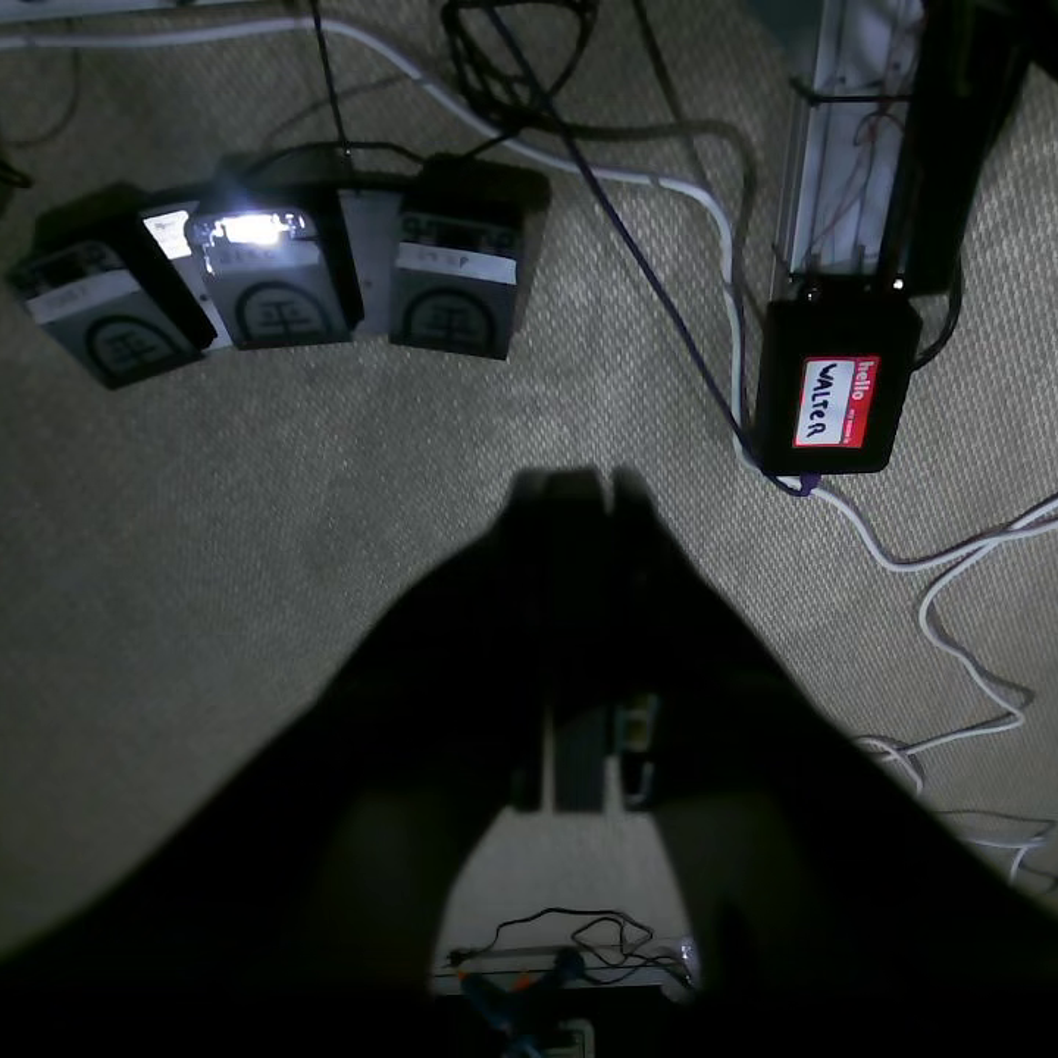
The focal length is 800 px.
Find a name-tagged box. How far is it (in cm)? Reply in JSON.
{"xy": [838, 388], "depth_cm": 53.3}
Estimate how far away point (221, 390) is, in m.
0.620
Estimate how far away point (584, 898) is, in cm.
109.2
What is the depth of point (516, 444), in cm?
65.3
